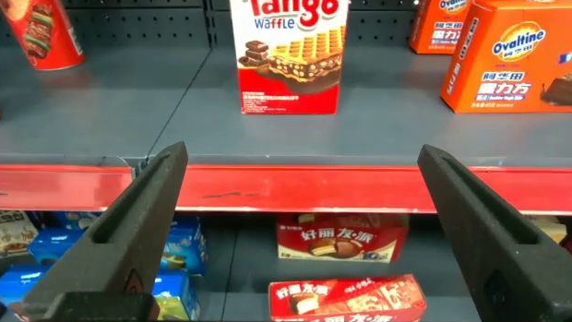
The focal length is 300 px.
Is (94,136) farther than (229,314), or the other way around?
(229,314)

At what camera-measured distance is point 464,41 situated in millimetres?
305

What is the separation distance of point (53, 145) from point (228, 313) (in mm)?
453

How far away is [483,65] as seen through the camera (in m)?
0.29

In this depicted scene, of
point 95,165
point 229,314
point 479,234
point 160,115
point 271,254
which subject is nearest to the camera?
point 479,234

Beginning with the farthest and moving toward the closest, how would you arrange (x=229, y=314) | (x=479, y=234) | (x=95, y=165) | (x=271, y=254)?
(x=271, y=254) > (x=229, y=314) > (x=95, y=165) > (x=479, y=234)

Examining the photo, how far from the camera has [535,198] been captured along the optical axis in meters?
0.26

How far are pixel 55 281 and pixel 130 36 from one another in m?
0.55

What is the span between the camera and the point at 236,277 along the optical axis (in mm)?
644

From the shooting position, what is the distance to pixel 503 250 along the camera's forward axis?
0.248 ft

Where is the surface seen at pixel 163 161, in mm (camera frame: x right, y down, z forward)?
(-44, 0, 108)

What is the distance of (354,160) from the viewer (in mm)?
264

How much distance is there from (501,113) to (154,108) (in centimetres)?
37.9

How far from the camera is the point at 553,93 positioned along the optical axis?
31.0 cm

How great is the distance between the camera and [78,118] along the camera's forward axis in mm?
317

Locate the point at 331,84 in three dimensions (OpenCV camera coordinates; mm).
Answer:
(47, -79, 310)

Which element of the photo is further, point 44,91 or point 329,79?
point 44,91

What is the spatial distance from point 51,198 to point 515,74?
0.46m

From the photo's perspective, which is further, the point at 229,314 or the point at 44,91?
the point at 229,314

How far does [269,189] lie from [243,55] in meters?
0.14

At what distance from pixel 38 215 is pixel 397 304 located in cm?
72.8

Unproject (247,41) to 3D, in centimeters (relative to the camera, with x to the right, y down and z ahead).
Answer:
(-3.7, -11.6, 28.9)

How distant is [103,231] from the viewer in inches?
3.05
